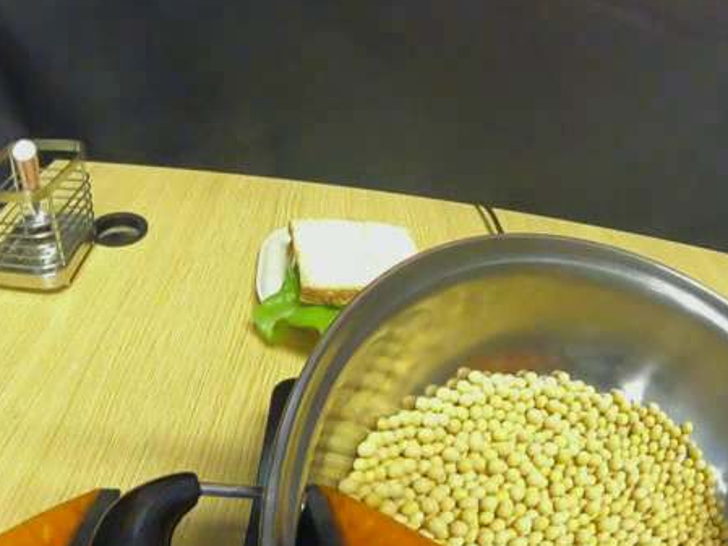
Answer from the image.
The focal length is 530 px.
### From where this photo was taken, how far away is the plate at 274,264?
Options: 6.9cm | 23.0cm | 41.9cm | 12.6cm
41.9cm

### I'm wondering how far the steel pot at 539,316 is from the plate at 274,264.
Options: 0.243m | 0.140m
0.243m

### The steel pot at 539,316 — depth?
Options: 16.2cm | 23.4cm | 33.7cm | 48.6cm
23.4cm

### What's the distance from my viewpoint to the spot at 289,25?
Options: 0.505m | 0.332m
0.505m

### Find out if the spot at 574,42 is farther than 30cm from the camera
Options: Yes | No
Yes

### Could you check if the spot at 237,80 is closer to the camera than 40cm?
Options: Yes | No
No

